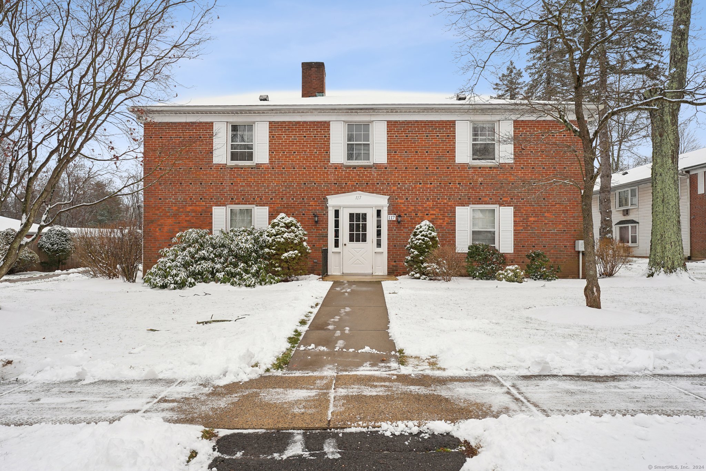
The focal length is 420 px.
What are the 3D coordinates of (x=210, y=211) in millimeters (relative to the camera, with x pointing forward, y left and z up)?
(13992, 4786, 801)

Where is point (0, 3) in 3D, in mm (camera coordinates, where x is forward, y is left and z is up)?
(5062, 4297, 2821)

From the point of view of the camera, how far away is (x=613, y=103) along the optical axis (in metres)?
9.15

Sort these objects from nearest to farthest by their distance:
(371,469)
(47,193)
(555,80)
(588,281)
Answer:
1. (371,469)
2. (47,193)
3. (588,281)
4. (555,80)

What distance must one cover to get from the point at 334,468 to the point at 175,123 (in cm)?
1378

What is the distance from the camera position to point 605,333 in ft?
19.8

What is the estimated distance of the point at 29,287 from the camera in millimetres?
11820

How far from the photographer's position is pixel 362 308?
8.24 metres

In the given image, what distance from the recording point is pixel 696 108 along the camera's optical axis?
709 cm

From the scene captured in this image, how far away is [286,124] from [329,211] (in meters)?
3.34

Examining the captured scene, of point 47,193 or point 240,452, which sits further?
point 47,193

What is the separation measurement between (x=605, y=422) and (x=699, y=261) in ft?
76.9

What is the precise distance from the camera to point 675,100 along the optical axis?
21.9ft

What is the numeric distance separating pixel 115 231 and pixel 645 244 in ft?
90.2

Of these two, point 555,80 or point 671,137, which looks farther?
point 671,137

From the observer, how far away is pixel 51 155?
5996mm

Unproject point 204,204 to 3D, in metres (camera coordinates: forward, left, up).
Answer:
(14.01, 4.99, 1.06)

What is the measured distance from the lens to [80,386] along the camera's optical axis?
4.20 meters

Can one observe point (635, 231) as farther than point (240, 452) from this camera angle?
Yes

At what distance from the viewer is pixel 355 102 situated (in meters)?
14.2

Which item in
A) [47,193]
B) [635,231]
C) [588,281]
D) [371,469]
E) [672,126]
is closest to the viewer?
[371,469]

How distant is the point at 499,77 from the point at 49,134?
8356mm

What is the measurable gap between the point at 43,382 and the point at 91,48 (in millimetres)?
4755
